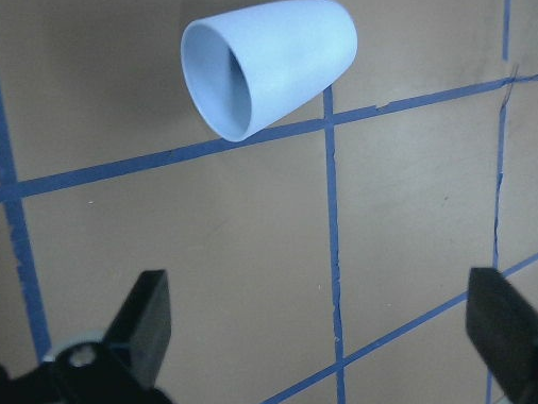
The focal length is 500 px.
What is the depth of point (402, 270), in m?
0.507
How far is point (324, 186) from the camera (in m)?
0.430
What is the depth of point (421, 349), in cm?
54.8
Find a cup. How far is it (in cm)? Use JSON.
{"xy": [257, 61], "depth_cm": 29.0}
